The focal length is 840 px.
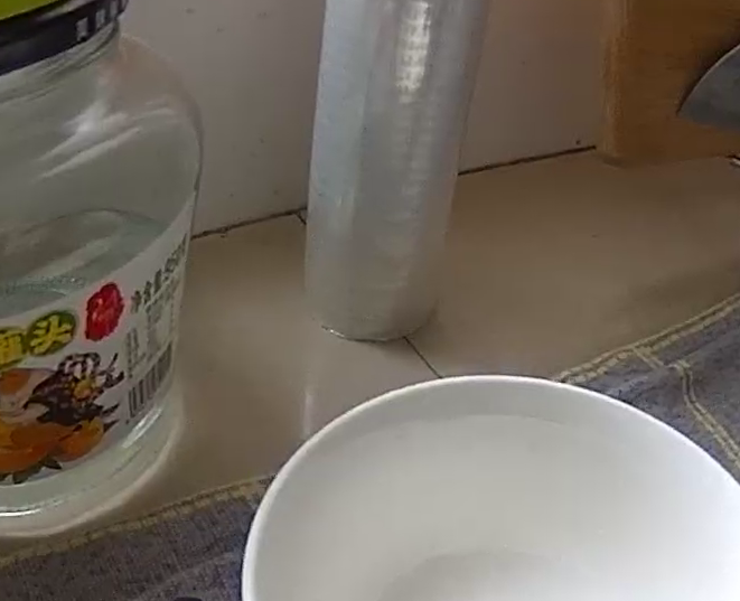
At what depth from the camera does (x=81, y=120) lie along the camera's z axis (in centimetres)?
16.7

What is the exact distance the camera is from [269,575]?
0.146 m

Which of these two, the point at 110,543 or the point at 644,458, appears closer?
the point at 644,458

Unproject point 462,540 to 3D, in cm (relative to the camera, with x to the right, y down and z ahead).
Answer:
(2.1, 5.4, 18.3)

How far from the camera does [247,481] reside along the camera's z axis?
0.221 meters

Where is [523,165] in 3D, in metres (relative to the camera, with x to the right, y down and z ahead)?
(0.070, -0.064, 0.384)

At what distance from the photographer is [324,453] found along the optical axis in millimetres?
167

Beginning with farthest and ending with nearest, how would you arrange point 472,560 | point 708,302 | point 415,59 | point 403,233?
1. point 708,302
2. point 403,233
3. point 415,59
4. point 472,560

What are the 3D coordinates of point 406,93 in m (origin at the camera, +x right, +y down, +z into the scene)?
(0.009, -0.057, 0.227)

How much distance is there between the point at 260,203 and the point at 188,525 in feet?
0.481

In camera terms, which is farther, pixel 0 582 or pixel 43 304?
pixel 0 582

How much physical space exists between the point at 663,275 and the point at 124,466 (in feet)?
0.718

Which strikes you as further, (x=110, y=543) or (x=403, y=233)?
(x=403, y=233)

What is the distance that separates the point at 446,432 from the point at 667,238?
20.3 cm

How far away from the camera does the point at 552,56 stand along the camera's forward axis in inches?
14.04

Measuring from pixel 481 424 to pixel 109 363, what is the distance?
86 mm

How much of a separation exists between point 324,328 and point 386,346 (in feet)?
0.072

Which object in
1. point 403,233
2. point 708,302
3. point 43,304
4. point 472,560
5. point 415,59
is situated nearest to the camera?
point 43,304

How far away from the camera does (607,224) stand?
1.143ft

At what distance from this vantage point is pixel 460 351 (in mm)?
276

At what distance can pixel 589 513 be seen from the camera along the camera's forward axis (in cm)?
18.0

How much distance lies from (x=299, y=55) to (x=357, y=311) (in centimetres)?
9.6

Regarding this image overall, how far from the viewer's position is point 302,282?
298 mm
